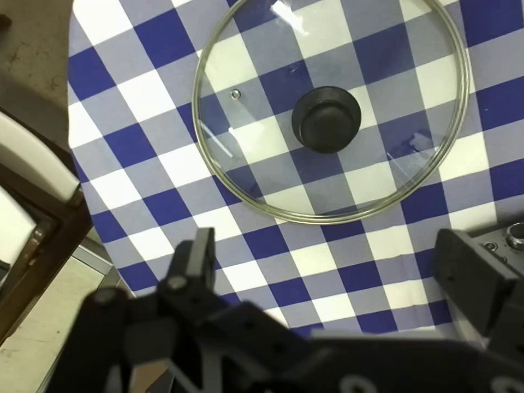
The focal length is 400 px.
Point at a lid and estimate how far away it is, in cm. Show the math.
Location: (333, 79)
Endpoints: (192, 112), (464, 112)
Size in pixels = 464 − 192 = 272 px
Physical size ≈ 25.1 cm
Depth = focal length × physical size ÷ size in pixels = 400 × 25.1 ÷ 272 = 36.9 cm
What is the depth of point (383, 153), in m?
0.395
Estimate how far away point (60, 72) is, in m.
1.198
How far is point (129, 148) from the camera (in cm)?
42.7
